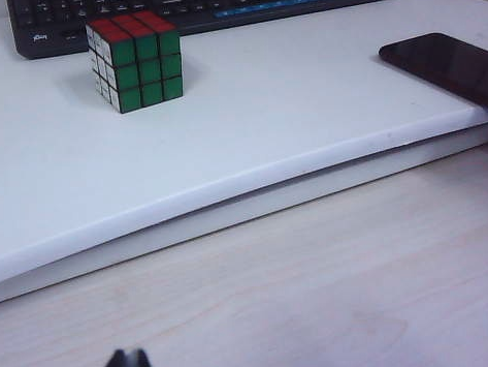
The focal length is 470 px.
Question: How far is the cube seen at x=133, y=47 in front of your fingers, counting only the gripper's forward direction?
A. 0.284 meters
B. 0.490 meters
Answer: A

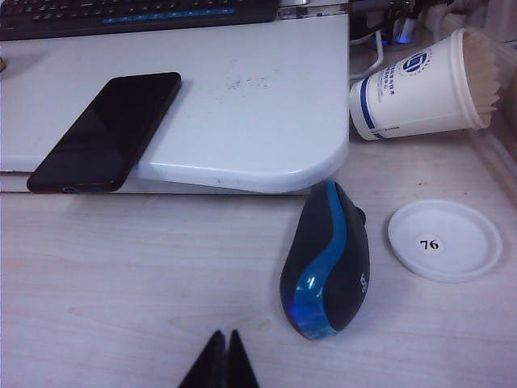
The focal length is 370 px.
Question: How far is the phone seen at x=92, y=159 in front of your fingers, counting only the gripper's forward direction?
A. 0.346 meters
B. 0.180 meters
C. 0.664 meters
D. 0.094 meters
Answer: B

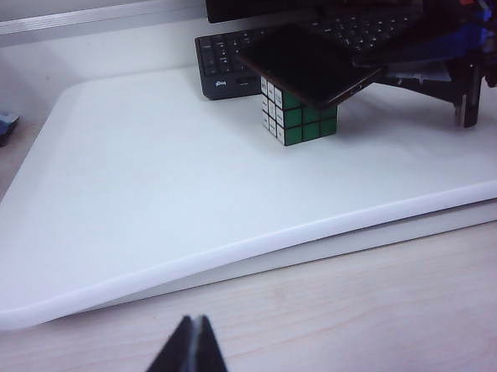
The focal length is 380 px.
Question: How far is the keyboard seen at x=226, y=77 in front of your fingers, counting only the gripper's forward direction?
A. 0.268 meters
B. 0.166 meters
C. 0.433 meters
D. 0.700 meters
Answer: C

